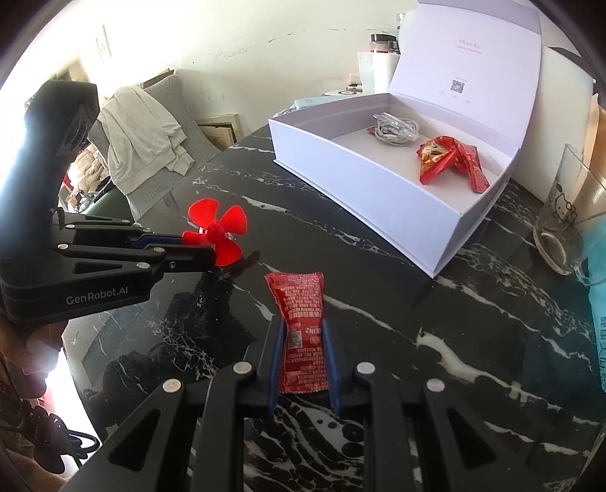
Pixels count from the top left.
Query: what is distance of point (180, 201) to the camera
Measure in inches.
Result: approximately 9.9in
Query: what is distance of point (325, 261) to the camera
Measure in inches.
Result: approximately 6.7in
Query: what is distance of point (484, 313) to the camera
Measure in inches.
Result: approximately 4.9in
